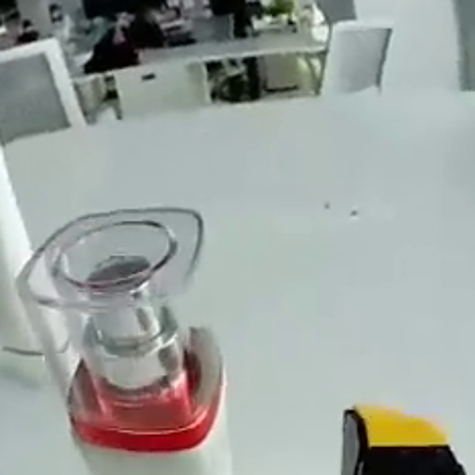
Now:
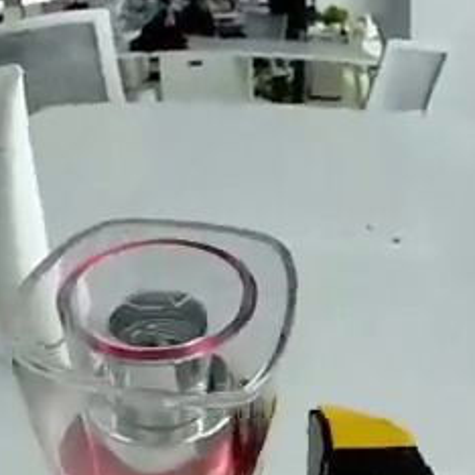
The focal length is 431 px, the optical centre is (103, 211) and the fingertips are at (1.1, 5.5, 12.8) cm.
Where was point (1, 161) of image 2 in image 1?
out of view
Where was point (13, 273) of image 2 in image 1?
[8, 288]
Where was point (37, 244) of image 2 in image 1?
[26, 260]
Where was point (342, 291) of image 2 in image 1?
[312, 270]
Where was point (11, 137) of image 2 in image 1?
out of view
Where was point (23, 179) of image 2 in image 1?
[6, 207]
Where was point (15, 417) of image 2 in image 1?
[27, 417]
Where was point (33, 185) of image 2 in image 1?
[15, 212]
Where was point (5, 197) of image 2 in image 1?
out of view
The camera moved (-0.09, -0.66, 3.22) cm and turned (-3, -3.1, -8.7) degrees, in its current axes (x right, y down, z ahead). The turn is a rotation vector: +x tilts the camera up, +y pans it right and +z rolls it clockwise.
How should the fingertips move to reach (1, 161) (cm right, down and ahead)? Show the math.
Same point in image 1: out of view, so can't triangulate
Depth by eye ≈ 19.1 cm
Right of the camera ≈ -4.7 cm
Down from the camera ≈ -2.3 cm
Offset = (right, down, depth) − fingertips = (-4.7, -2.3, 19.1) − (1.1, 5.5, 12.8) = (-5.8, -7.8, 6.3) cm
Would closing now pinch that exact spot? no
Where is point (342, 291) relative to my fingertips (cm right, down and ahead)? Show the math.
Same point in image 1: (312, 270)
Lens distortion: too large to triangulate
Depth by eye ≈ 29.4 cm
Right of the camera ≈ 18.5 cm
Down from the camera ≈ 6.2 cm
Offset = (right, down, depth) − fingertips = (18.5, 6.2, 29.4) − (1.1, 5.5, 12.8) = (17.4, 0.7, 16.6) cm
Would closing now pinch that exact spot? no
